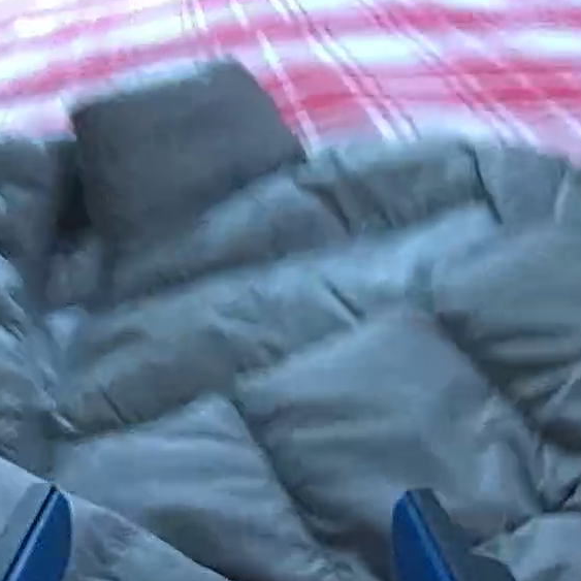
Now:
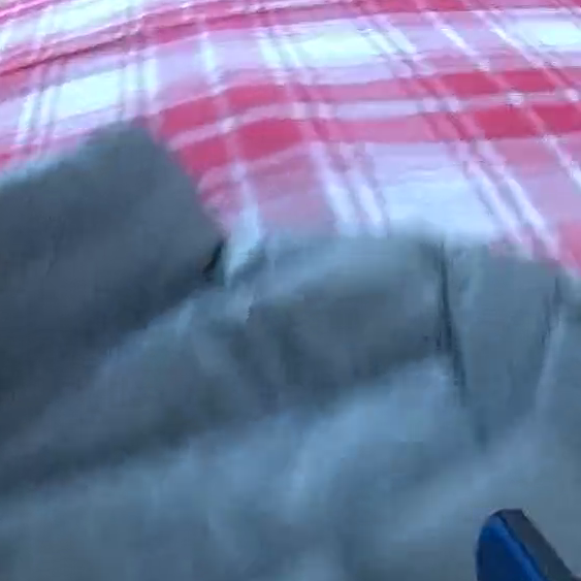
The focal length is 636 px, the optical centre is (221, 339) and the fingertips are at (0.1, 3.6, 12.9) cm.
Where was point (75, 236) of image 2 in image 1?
[188, 130]
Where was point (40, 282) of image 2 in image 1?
[160, 157]
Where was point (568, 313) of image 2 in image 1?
[571, 178]
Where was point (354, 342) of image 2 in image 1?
[414, 193]
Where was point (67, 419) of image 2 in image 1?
[183, 251]
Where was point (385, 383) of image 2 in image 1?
[439, 219]
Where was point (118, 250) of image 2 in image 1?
[221, 142]
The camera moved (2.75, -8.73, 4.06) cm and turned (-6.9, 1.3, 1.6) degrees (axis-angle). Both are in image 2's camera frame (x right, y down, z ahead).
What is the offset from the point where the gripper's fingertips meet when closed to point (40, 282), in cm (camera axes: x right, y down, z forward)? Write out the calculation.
Same point in image 1: (160, 157)
Lens distortion: small
With the camera's turn undone = (160, 157) rotated by (6.9, -1.3, -1.6) degrees = (136, 72)
Parallax in y = 72 - 282 = -210 px
Pixels from centre = 72 - 339 = -267 px
Depth = (focal length · move down - pixels from centre · move ahead) / parallax = (636 · (-8.73) - (-267) · 4.06) / (-210) = (-5552.28 - (-1084.02)) / (-210) = -4468.26 / (-210) = 21.3 cm
Right of the camera ≈ -6.2 cm
Down from the camera ≈ -2.0 cm
Offset = (right, down, depth) - fingertips = (-6.2, -2.0, 21.3) - (0.1, 3.6, 12.9) = (-6.3, -5.6, 8.4) cm
Is that point where the fingertips would close? no
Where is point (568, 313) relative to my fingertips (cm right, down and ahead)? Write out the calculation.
Same point in image 1: (571, 178)
Lens distortion: too large to triangulate
Estimated depth ≈ 17.3 cm
Right of the camera ≈ 10.6 cm
Down from the camera ≈ -0.8 cm
Offset = (right, down, depth) - fingertips = (10.6, -0.8, 17.3) - (0.1, 3.6, 12.9) = (10.5, -4.4, 4.4) cm
Is that point where the fingertips would close? no
